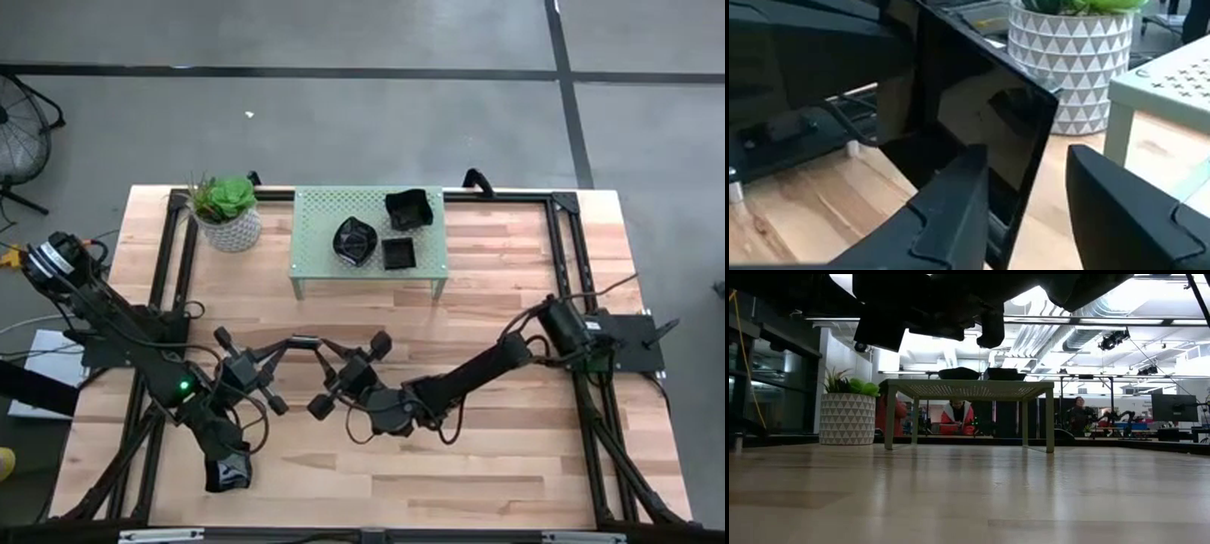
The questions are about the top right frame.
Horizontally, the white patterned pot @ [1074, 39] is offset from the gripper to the right.
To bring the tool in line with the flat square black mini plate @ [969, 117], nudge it left.
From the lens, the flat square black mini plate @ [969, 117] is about twelve centimetres away.
